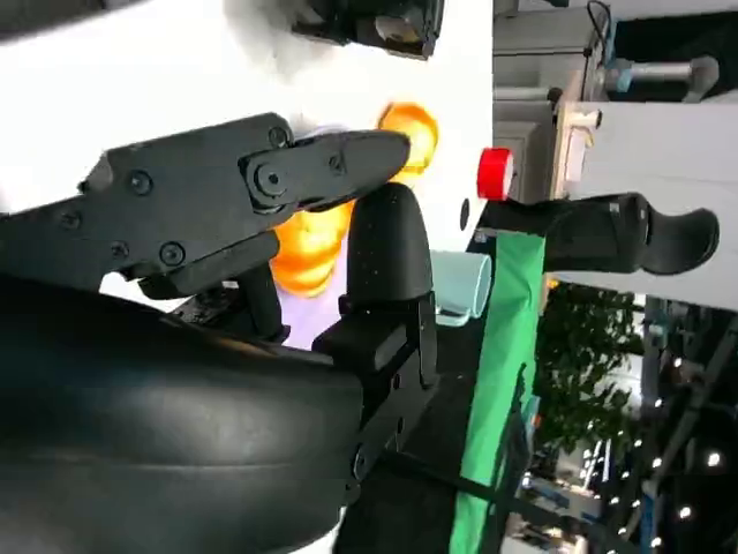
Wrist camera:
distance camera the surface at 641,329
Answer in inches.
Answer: The surface at 641,329 sits about 174.8 inches away.
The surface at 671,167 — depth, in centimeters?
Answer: About 190.9 centimeters.
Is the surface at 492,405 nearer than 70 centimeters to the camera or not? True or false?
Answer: False.
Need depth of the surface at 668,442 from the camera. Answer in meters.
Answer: Estimated at 4.514 meters.
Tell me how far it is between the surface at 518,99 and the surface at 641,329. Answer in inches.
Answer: Roughly 140.6 inches in a straight line.
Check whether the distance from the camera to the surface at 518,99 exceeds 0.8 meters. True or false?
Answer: True.
